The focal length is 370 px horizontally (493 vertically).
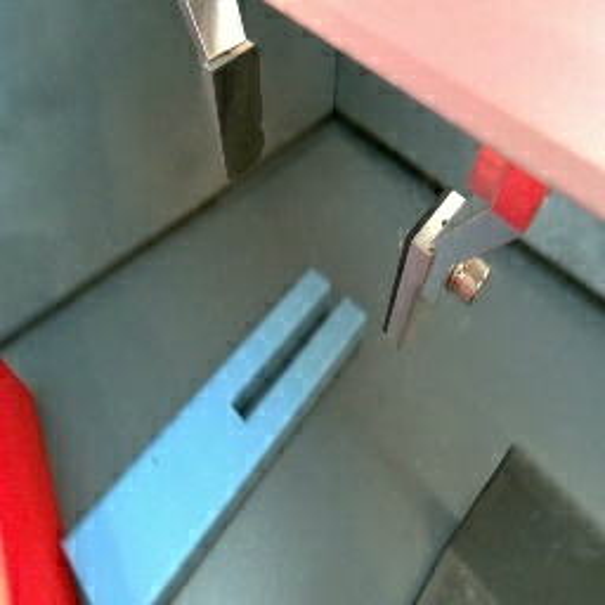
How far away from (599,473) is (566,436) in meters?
0.016

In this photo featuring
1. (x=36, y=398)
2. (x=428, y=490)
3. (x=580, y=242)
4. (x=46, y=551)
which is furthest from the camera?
(x=580, y=242)

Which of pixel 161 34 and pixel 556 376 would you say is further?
pixel 161 34

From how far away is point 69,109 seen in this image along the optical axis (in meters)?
0.210

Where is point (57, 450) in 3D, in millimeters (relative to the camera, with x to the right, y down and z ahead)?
(-115, 54, 177)

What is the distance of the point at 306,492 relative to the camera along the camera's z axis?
168mm

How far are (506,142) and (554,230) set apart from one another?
0.205m

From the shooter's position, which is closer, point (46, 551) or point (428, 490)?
point (46, 551)

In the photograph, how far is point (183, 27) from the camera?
0.788 feet

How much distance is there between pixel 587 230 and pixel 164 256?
0.842ft

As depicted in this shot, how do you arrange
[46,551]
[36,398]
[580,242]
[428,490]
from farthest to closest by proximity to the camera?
[580,242], [36,398], [428,490], [46,551]

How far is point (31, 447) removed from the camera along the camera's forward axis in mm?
162

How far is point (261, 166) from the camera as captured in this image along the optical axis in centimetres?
28.2

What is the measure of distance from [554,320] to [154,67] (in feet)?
0.884

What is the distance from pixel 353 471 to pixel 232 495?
5.7 centimetres

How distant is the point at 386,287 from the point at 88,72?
0.659ft

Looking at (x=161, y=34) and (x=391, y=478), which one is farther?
(x=161, y=34)

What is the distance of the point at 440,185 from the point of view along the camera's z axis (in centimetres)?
25.9

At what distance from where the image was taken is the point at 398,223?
0.830ft

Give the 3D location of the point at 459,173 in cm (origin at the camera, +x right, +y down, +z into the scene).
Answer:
(11.3, -6.6, 25.1)

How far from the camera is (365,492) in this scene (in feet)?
0.549

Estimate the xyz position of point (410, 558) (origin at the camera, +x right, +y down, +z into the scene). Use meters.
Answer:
(0.048, 0.081, 0.154)

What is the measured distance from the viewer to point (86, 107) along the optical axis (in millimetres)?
214
